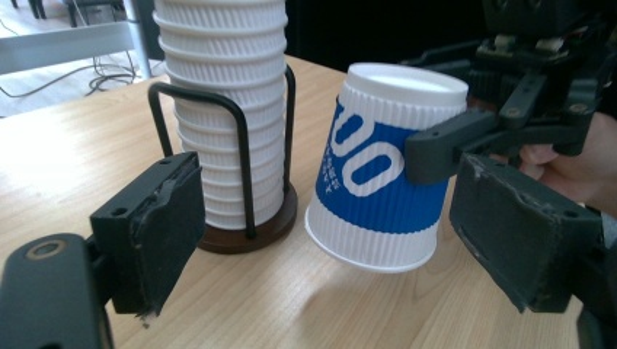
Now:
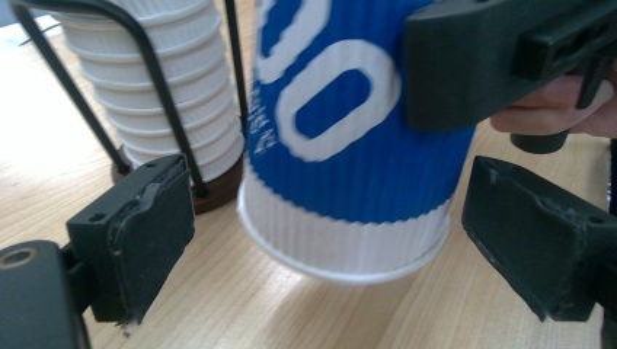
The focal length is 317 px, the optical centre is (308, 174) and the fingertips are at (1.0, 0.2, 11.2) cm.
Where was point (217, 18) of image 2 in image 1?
[283, 105]
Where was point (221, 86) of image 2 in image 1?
[277, 154]
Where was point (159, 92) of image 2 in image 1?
[241, 155]
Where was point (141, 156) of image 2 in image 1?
[214, 203]
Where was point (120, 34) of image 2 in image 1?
[223, 116]
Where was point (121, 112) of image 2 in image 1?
[206, 167]
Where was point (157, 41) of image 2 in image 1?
[248, 122]
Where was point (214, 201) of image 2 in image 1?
[259, 243]
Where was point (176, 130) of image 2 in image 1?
[245, 183]
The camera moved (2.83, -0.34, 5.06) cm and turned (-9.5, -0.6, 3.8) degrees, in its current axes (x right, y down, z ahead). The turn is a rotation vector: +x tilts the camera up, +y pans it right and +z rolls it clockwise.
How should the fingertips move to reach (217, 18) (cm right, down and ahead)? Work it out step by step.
In image 1: (283, 105)
Lens distortion: small
With the camera's turn undone = (283, 105) rotated by (9.5, 0.6, -3.8) degrees = (279, 49)
Disparity in x = 279 - 217 = 62 px
Pixels from centre = 279 - 308 = -29 px
Depth = (focal length * move right - pixels from centre * move ahead) / disparity = (317 * 2.83 - (-29) * 5.06) / 62 = (897.11 - (-146.74)) / 62 = 1043.85 / 62 = 16.8 cm
Right of the camera: about -4.9 cm
Down from the camera: about -8.4 cm
Offset = (right, down, depth) - fingertips = (-4.9, -8.4, 16.8) - (1.0, 0.2, 11.2) = (-5.9, -8.6, 5.6) cm
Between the fingers? no
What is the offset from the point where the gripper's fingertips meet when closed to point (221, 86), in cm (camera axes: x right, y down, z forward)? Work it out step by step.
In image 1: (277, 154)
Lens distortion: small
With the camera's turn undone = (277, 154) rotated by (9.5, 0.6, -3.8) degrees = (277, 102)
Disparity in x = 277 - 221 = 56 px
Pixels from centre = 277 - 308 = -31 px
Depth = (focal length * move right - pixels from centre * move ahead) / disparity = (317 * 2.83 - (-31) * 5.06) / 56 = (897.11 - (-156.86)) / 56 = 1053.97 / 56 = 18.8 cm
Right of the camera = (x - centre x) * depth / focal length = (221 - 308) * 18.8 / 317 = -5.2 cm
Down from the camera = (y - centre y) * depth / focal length = (86 - 174) * 18.8 / 317 = -5.2 cm
Offset = (right, down, depth) - fingertips = (-5.2, -5.2, 18.8) - (1.0, 0.2, 11.2) = (-6.2, -5.4, 7.6) cm
Between the fingers? no
